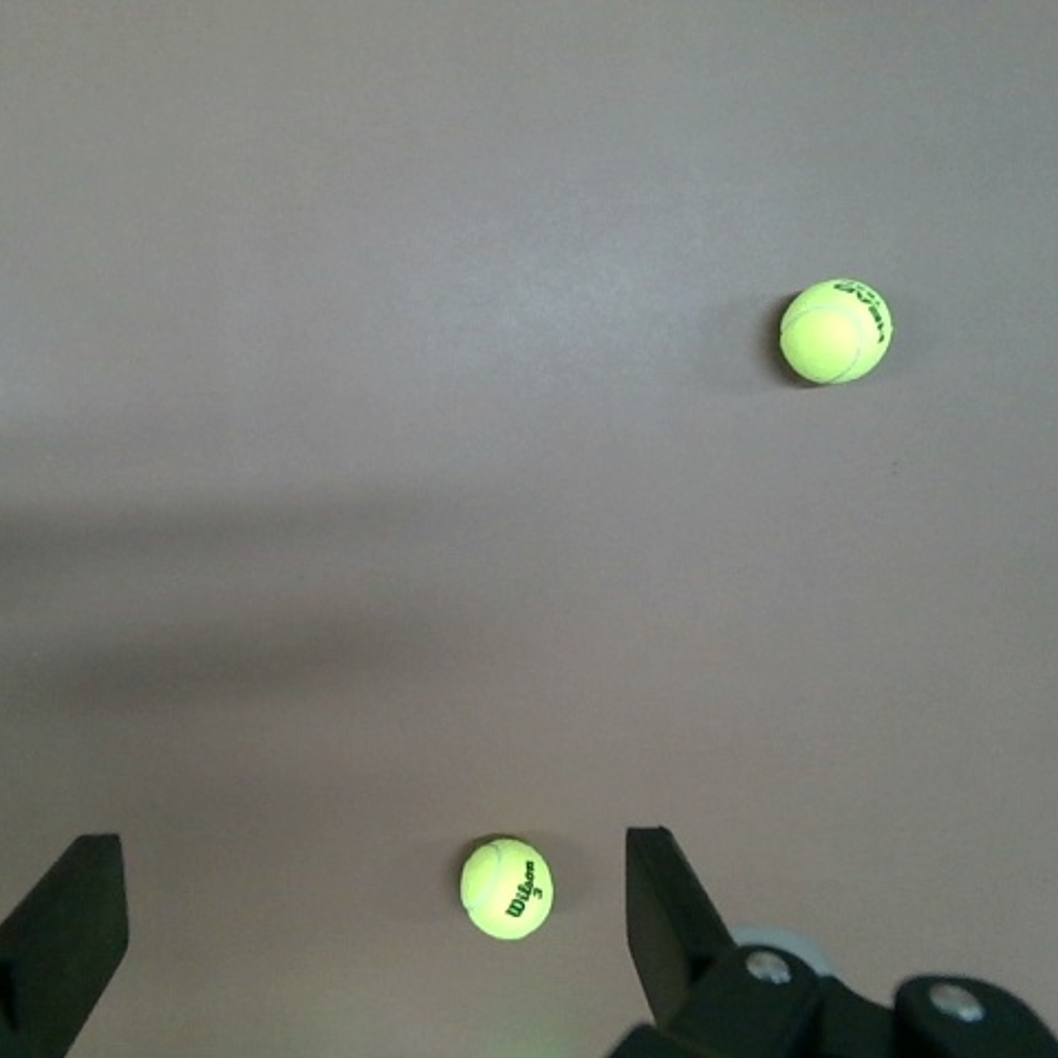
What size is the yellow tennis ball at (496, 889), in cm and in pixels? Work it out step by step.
Real span ≈ 6.9 cm
Opposite edges: (459, 889), (554, 889)
Span in the image = 554 − 459 = 95 px
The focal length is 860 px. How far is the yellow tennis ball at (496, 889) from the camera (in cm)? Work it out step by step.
Depth = focal length × real span / span in the image = 860 × 6.9 / 95 = 62.5 cm
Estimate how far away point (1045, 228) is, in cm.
57.1
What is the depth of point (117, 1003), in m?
0.689
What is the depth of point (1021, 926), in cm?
66.7
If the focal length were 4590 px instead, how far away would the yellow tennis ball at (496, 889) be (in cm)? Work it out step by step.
Depth = focal length × real span / span in the image = 4590 × 6.9 / 95 = 333.4 cm
